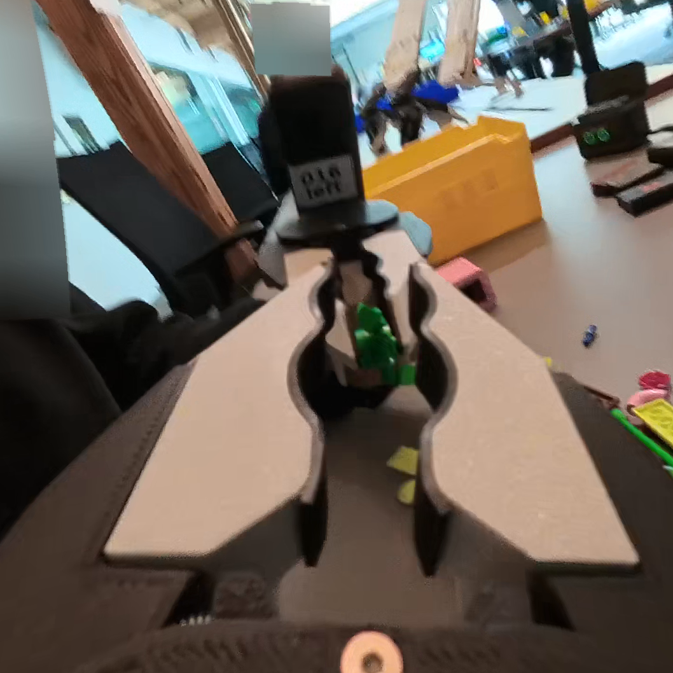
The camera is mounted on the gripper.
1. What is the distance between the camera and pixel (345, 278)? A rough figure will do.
0.3 m
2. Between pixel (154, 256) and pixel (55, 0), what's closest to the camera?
pixel (154, 256)
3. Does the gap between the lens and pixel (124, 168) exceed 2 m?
no
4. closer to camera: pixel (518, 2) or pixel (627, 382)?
pixel (627, 382)
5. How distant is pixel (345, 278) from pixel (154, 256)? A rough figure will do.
1.1 m
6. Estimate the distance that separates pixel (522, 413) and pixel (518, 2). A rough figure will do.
5.2 m
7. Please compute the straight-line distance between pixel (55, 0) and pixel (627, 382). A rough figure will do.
2.1 m
